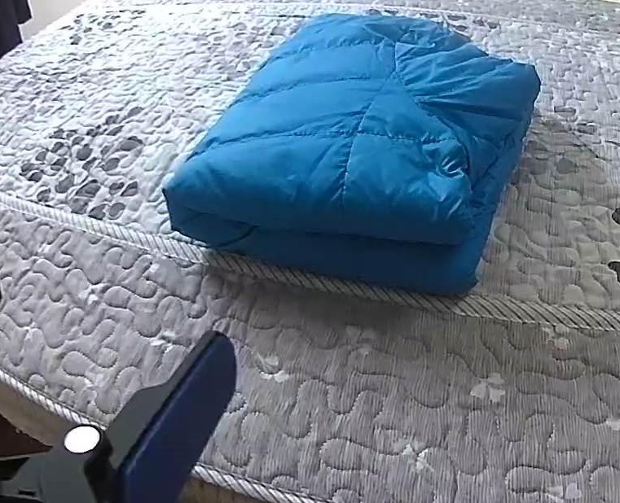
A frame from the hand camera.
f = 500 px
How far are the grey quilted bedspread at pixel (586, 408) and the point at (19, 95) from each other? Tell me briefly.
The distance is about 79.6 cm.
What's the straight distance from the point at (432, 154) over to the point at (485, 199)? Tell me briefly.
Somewhere around 5.0 cm.
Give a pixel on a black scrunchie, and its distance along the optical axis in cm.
There isn't a black scrunchie in this view.
